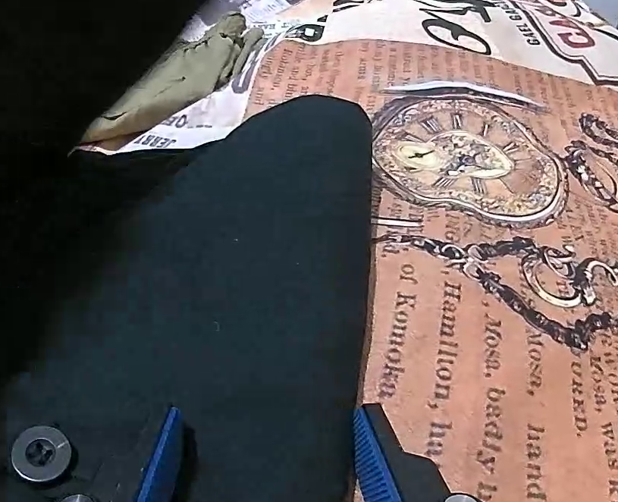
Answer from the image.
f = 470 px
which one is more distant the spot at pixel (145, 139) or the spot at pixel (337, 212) The spot at pixel (145, 139), by depth.
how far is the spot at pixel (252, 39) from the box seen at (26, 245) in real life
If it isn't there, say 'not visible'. not visible
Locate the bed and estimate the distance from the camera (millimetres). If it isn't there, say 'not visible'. (616, 334), 164 millimeters
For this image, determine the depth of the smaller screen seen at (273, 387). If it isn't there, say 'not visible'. not visible
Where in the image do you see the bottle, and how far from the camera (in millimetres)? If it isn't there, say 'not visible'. not visible
